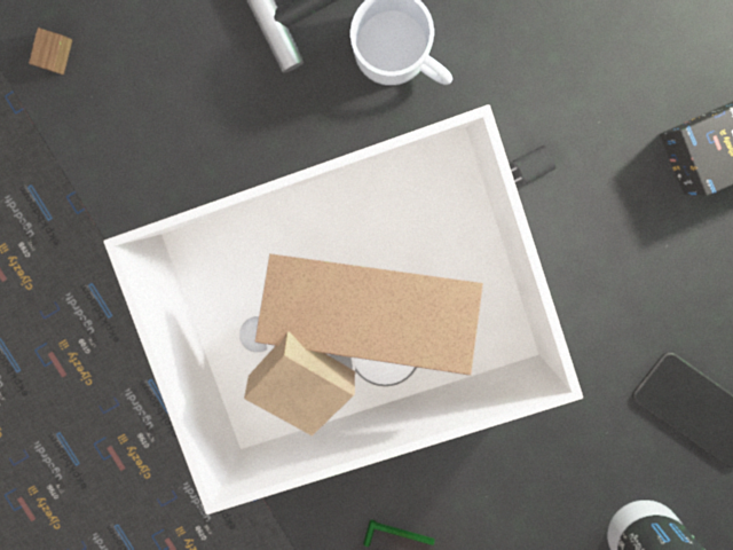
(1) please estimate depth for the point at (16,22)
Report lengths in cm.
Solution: roughly 90.8 centimeters
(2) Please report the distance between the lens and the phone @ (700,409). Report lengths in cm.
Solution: roughly 93.9 centimeters
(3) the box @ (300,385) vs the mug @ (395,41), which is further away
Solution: the mug
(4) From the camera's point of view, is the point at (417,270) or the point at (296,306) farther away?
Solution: the point at (417,270)
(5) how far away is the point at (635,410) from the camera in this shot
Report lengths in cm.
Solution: roughly 94.9 centimeters
